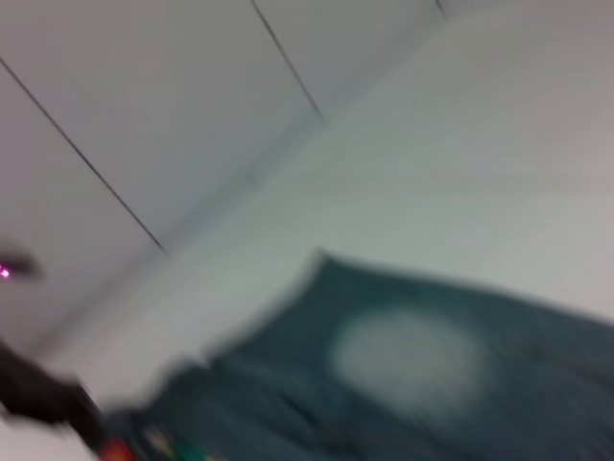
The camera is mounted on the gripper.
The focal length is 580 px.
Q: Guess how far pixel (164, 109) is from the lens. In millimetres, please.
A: 930 millimetres
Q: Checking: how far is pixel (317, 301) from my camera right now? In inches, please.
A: 23 inches
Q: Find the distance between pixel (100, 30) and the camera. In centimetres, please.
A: 86 centimetres
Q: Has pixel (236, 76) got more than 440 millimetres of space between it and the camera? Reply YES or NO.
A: YES
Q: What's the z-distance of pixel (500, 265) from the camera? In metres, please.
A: 0.48 metres
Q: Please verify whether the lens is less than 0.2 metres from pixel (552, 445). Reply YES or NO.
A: NO
